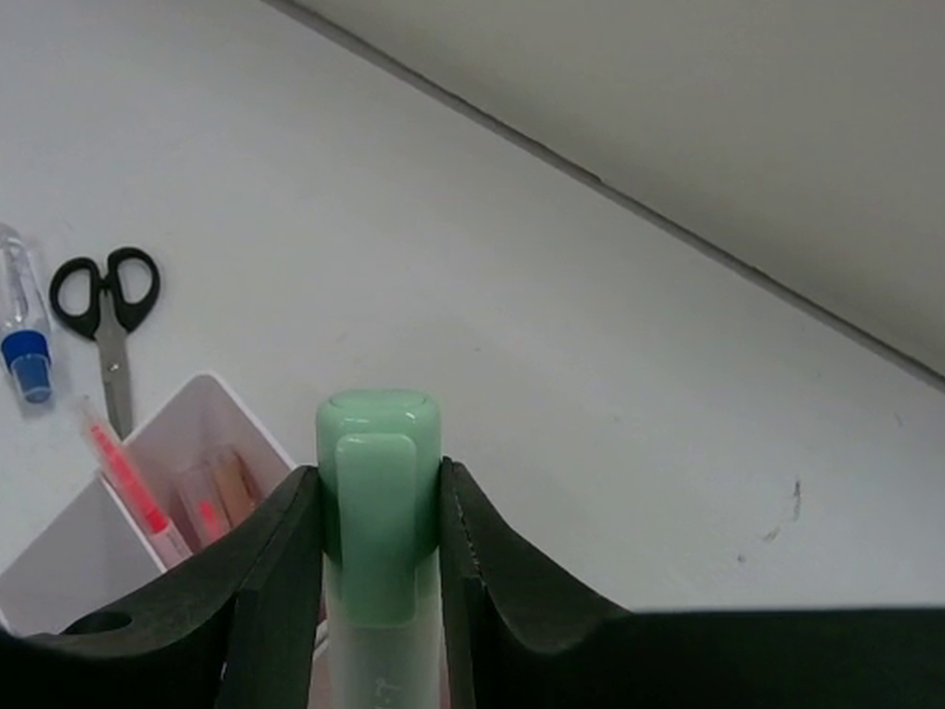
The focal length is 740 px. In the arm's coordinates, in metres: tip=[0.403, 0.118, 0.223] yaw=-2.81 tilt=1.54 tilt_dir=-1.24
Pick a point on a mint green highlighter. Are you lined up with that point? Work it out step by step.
Mint green highlighter: at (378, 436)
Where the gripper would land if lowered vertically: (383, 481)
Error right in the image ~ -0.002 m
Error up in the image ~ -0.002 m
Image right, in the arm's axes = (cos(yaw), sin(yaw)) = (cos(-2.81), sin(-2.81)) = (-0.946, -0.326)
Image up, in the arm's axes = (-sin(yaw), cos(yaw)) = (0.326, -0.946)
Move = error right * image right + error up * image up = -0.002 * (-0.946, -0.326) + (-0.002) * (0.326, -0.946) = (0.001, 0.003) m
Target = tip + move = (0.403, 0.118) + (0.001, 0.003) = (0.404, 0.121) m
Distance to move = sqrt(0.001**2 + 0.003**2) = 0.003 m
Lined up (within 0.02 m)? 0.003 < 0.02, so yes
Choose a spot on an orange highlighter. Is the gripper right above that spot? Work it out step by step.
Orange highlighter: at (155, 531)
Where the gripper would land if lowered vertically: (383, 481)
Error right in the image ~ -0.077 m
Error up in the image ~ 0.038 m (measured parallel to the ground, though from here the point appears below the landing spot)
Image right, in the arm's axes = (cos(yaw), sin(yaw)) = (cos(-2.81), sin(-2.81)) = (-0.946, -0.326)
Image up, in the arm's axes = (-sin(yaw), cos(yaw)) = (0.326, -0.946)
Move = error right * image right + error up * image up = -0.077 * (-0.946, -0.326) + 0.038 * (0.326, -0.946) = (0.085, -0.011) m
Target = tip + move = (0.403, 0.118) + (0.085, -0.011) = (0.488, 0.107) m
Distance to move = sqrt(0.085**2 + (-0.011)**2) = 0.086 m
Lined up (within 0.02 m)? 0.086 >= 0.02, so no
